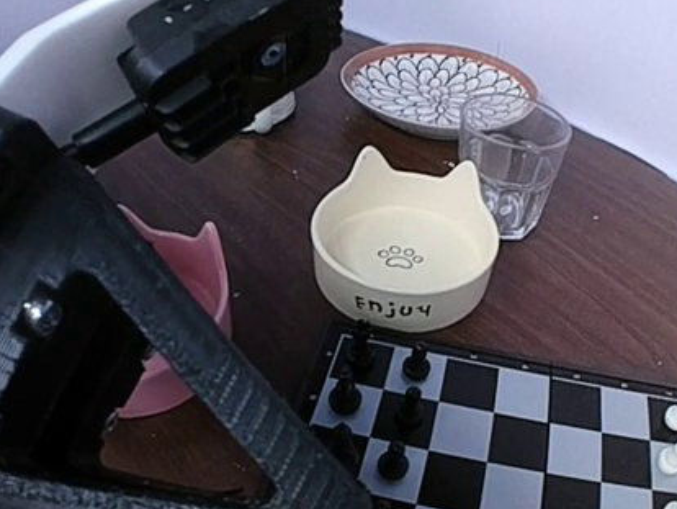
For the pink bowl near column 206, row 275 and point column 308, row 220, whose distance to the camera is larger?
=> Point column 308, row 220, I'd say.
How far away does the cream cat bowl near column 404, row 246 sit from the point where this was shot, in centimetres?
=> The depth is 40.0 centimeters.
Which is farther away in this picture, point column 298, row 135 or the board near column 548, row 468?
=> I think point column 298, row 135.
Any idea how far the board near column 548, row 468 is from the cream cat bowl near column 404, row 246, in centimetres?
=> They're about 19.2 centimeters apart.
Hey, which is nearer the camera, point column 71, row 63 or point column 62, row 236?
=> It looks like point column 62, row 236 is nearer.
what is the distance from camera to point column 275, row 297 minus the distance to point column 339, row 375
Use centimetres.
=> About 6.9 centimeters further away.
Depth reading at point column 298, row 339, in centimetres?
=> I'd estimate 34.9 centimeters.
